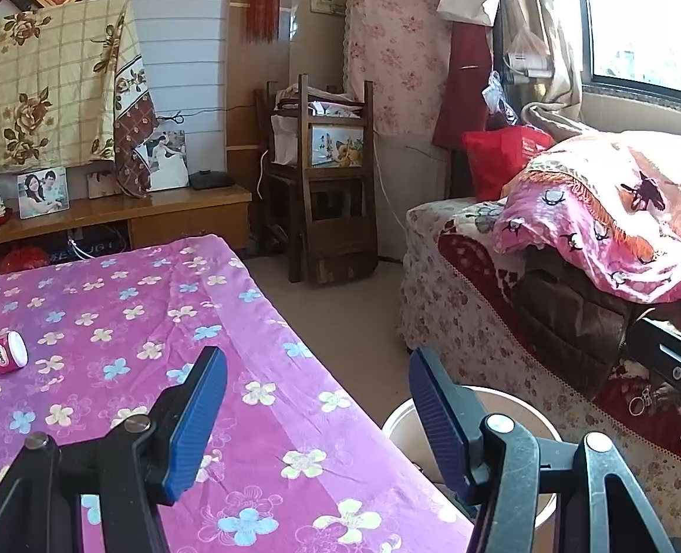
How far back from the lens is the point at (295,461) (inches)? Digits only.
11.6

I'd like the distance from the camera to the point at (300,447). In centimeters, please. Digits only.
31.1

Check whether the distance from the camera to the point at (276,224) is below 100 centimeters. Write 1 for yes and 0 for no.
0

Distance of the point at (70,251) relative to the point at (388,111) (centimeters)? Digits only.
160.2

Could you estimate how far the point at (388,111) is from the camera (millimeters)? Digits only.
1611

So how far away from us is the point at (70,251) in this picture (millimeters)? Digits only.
1215

